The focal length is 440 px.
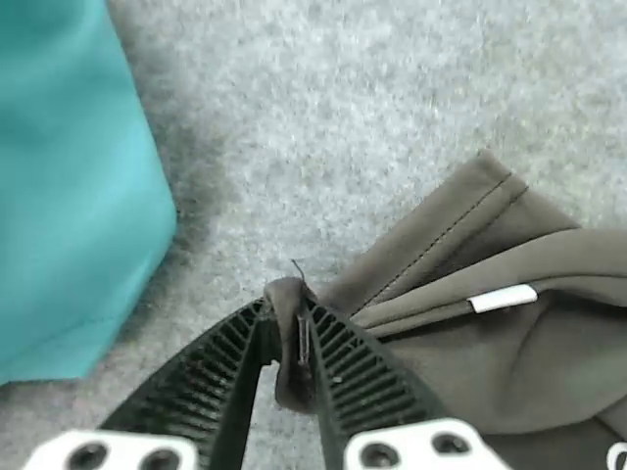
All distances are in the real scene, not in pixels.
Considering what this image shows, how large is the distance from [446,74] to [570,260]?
0.07m

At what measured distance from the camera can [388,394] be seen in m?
0.09

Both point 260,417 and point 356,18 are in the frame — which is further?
point 356,18

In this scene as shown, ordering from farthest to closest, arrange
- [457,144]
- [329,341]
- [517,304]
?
1. [457,144]
2. [517,304]
3. [329,341]

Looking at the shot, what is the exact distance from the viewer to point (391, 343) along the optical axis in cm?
13.3

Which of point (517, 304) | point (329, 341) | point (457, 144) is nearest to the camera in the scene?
point (329, 341)

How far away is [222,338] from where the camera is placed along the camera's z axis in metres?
0.10

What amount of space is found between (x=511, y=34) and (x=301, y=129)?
0.275 feet

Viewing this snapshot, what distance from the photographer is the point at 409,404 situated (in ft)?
0.28

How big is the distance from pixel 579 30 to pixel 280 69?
0.11 m

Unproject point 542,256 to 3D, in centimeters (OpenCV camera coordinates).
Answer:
(6.9, 0.7, 13.0)

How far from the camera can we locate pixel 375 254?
13.8cm

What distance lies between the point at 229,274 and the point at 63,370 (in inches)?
2.07

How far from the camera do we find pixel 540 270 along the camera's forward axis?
5.08 inches

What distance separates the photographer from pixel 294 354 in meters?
0.12

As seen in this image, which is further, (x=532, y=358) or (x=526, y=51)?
(x=526, y=51)

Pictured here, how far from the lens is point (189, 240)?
0.475 feet

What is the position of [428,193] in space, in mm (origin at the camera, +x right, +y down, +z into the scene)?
(42, -13, 150)

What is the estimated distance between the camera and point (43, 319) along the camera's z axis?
11.1 centimetres

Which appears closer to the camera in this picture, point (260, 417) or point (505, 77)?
point (260, 417)

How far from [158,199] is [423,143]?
0.09 m

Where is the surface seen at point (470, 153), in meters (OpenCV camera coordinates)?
(0.057, -0.026, 0.153)

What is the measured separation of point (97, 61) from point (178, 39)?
5.5 centimetres
